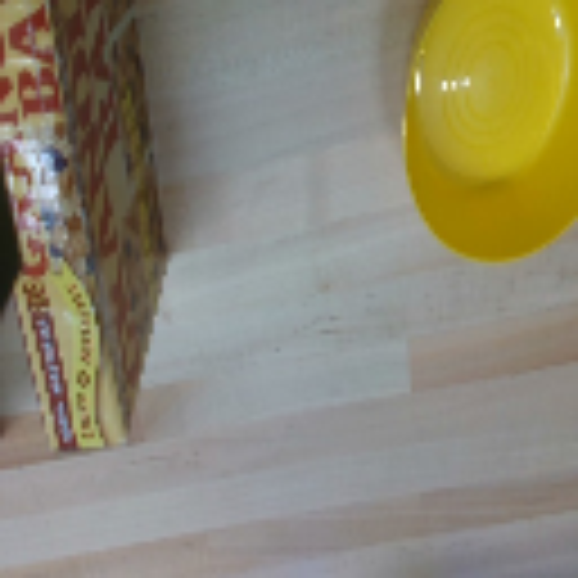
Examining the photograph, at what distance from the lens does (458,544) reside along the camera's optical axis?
1.545 ft

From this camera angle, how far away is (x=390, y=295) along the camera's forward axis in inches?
15.32

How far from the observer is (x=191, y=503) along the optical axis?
17.91 inches

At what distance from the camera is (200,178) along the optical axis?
0.358 m

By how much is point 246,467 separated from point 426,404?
145mm

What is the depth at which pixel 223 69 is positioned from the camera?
1.100ft

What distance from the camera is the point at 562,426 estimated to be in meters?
0.429

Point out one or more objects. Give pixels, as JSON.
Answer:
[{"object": "yellow bowl", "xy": [498, 124]}, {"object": "cereal bar", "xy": [79, 228]}]

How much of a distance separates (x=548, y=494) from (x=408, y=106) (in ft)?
0.915

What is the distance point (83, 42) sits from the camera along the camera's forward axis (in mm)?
238

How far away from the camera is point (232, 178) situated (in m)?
0.358

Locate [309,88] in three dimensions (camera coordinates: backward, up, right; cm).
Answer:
(-33.9, 9.1, 1.2)

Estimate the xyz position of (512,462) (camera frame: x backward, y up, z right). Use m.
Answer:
(-0.441, -0.103, 0.175)

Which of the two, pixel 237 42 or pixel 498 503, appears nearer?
pixel 237 42

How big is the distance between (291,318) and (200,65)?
141 mm

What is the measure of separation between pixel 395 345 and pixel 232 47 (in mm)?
190
